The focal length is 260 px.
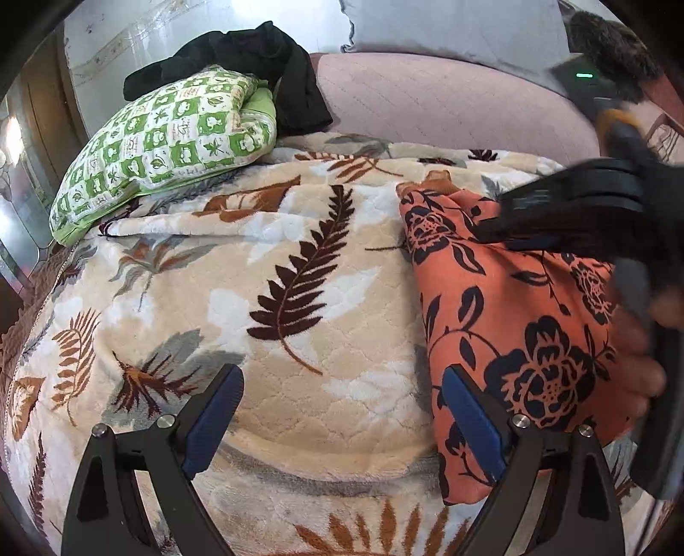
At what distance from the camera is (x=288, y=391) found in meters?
0.174

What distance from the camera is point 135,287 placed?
0.232 m

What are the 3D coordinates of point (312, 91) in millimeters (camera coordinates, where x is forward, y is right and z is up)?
(346, -49, 343)

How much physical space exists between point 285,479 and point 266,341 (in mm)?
106

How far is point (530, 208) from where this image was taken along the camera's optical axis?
91 mm

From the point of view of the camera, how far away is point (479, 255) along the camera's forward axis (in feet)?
0.517

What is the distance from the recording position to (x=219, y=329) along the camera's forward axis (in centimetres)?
20.8

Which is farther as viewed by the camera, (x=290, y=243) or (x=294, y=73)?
(x=294, y=73)

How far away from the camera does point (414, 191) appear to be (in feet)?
0.784

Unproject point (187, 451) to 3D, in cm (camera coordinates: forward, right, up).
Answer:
(5.8, -4.6, -4.7)

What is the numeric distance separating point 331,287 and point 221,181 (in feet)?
0.965

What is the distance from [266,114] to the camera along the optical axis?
1.115 ft

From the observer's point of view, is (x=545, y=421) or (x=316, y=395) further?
(x=316, y=395)

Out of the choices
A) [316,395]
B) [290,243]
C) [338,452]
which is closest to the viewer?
[338,452]

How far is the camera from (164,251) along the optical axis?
0.277 m

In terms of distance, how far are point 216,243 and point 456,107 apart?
43.8cm

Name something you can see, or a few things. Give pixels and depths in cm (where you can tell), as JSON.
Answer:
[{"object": "black garment", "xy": [265, 64]}, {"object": "leaf-patterned blanket", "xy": [278, 265], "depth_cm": 25.1}, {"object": "green-and-white patterned pillow", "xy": [163, 141], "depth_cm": 26.7}, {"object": "pink mattress", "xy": [428, 99], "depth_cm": 33.8}]

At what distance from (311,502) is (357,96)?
0.516m
